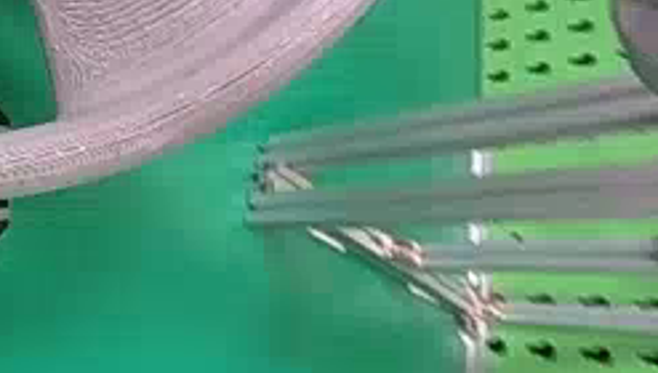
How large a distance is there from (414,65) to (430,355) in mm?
300

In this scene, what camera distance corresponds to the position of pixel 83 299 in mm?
259

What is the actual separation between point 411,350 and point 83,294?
0.373 m

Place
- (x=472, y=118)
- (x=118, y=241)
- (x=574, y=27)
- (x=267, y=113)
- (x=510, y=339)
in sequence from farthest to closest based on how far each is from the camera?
(x=574, y=27), (x=510, y=339), (x=267, y=113), (x=472, y=118), (x=118, y=241)

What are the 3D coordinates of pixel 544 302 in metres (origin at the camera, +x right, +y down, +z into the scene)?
(0.231, 0.126, 0.672)

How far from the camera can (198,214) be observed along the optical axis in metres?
0.331

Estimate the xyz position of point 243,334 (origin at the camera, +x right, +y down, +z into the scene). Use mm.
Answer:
(-54, 92, 357)

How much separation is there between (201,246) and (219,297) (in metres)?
0.035

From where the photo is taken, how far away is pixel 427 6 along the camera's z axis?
2.230ft

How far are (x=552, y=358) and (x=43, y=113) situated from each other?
1.903 feet

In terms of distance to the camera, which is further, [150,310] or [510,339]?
[510,339]

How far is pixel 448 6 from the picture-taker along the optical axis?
0.743m

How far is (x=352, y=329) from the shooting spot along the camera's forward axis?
0.474 meters

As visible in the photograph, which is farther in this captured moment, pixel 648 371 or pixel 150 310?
pixel 648 371

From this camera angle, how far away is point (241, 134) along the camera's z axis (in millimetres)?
371

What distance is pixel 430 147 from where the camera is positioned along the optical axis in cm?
32.1

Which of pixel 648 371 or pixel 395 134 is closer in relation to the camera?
pixel 395 134

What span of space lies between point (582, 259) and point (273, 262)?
214 mm

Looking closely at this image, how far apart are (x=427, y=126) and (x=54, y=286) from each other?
0.206m

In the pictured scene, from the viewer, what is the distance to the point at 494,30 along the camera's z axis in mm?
832

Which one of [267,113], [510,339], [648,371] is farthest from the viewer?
[510,339]

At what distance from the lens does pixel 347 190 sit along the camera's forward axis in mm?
334

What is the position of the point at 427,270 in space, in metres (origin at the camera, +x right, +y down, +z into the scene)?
(0.078, 0.069, 0.492)
